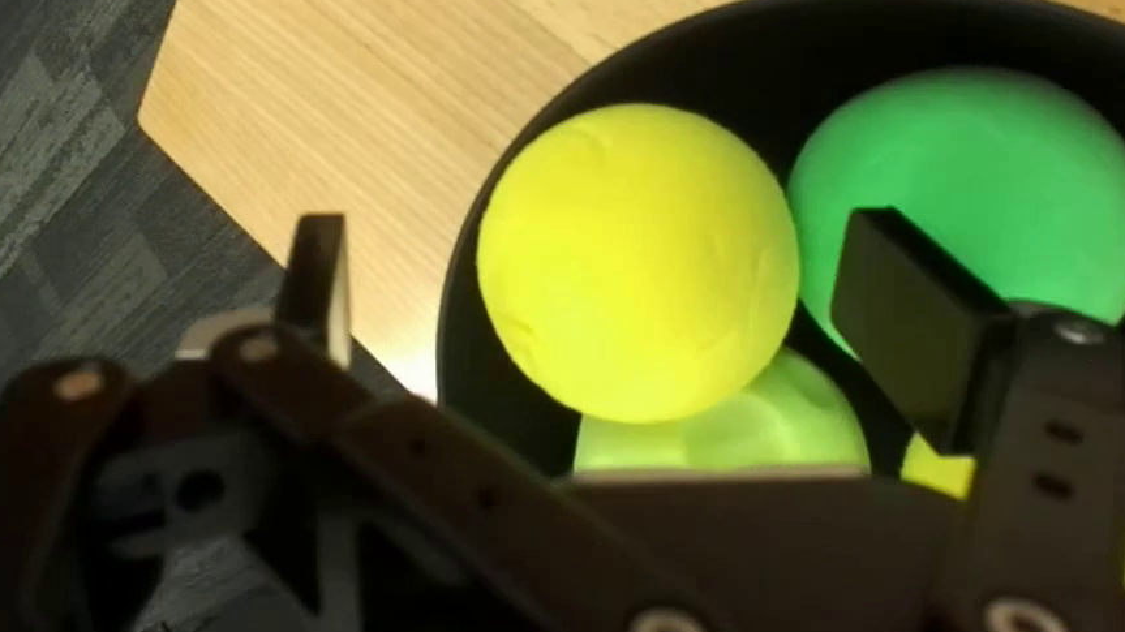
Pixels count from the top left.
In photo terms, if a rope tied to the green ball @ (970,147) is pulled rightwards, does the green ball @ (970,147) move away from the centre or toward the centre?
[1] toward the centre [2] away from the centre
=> 2
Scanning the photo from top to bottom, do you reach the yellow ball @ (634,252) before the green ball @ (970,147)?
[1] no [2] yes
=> 1
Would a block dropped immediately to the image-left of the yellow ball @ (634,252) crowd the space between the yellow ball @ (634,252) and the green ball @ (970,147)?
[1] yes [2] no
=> 2
